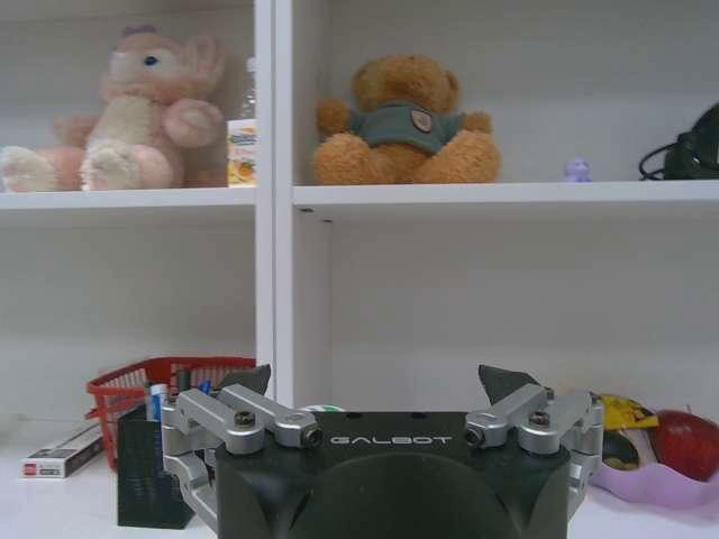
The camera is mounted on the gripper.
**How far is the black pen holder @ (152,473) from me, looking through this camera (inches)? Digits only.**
17.2

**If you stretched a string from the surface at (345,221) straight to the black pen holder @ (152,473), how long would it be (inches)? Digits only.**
15.2

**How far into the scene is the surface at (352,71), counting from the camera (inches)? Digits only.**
26.3

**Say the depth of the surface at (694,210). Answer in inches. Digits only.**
19.3

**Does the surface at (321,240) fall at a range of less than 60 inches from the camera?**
yes

